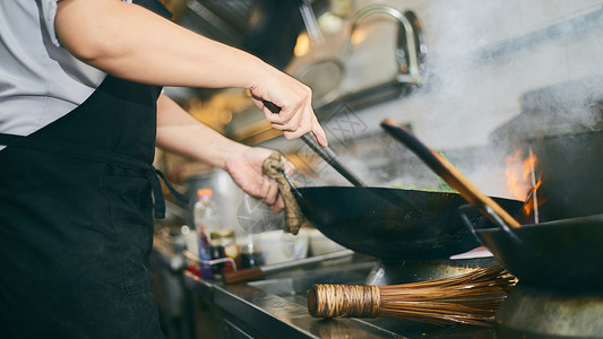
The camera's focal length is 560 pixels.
Tell me if the bamboo wok brush is nearer to the camera than 1000 millimetres. Yes
What is the Euclidean distance between the bamboo wok brush at (419, 298) and the seasoning container at (223, 250) in millimeters? Digits only. 685
Say which is nearer to the lens: the seasoning container at (223, 250) or the wok at (393, 220). wok
